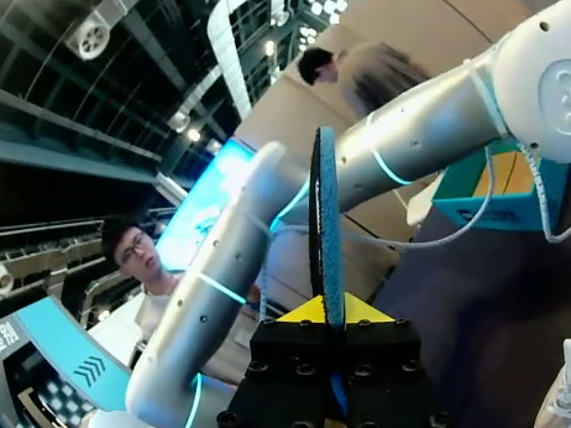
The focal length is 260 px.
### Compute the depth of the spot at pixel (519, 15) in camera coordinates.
86.8 centimeters

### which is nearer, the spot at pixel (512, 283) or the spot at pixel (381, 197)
the spot at pixel (512, 283)

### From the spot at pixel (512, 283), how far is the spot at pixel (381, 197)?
171.9 centimeters

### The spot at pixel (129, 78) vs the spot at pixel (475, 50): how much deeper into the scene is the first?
221.5 centimeters

